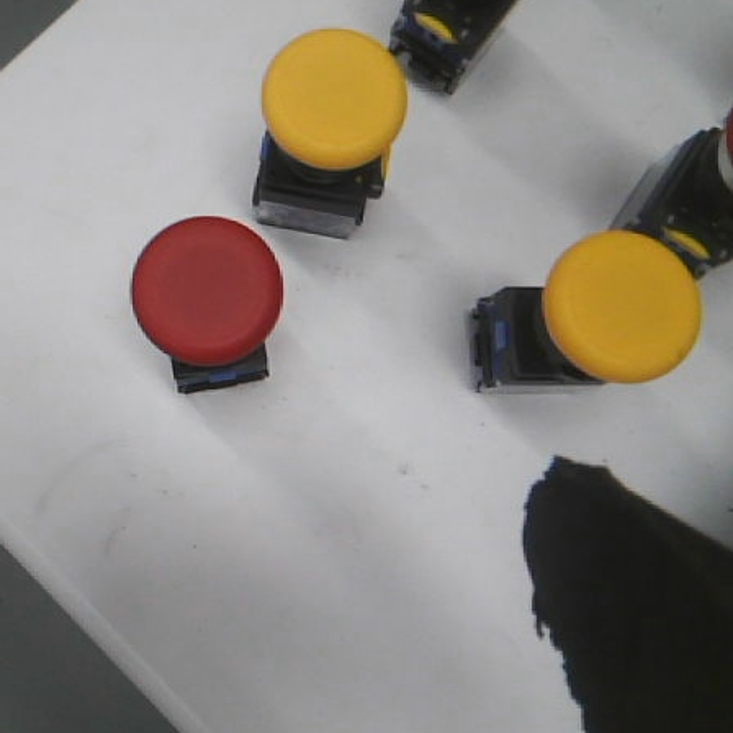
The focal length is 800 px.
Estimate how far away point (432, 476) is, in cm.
26.1
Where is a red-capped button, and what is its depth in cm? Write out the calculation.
Pixel: (206, 275)
Opposite edges: (140, 257), (274, 324)
Size in pixels = √((274 - 140)² + (324 - 257)²) = 150 px
Physical size ≈ 3.7 cm
Depth = focal length · physical size / size in pixels = 800 · 3.7 / 150 = 19.7 cm
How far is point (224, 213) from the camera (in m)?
0.278
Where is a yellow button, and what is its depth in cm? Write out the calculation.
Pixel: (334, 84)
Opposite edges: (262, 99), (406, 99)
Size in pixels = 406 - 262 = 144 px
Physical size ≈ 3.7 cm
Depth = focal length · physical size / size in pixels = 800 · 3.7 / 144 = 20.6 cm
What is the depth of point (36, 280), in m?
0.272
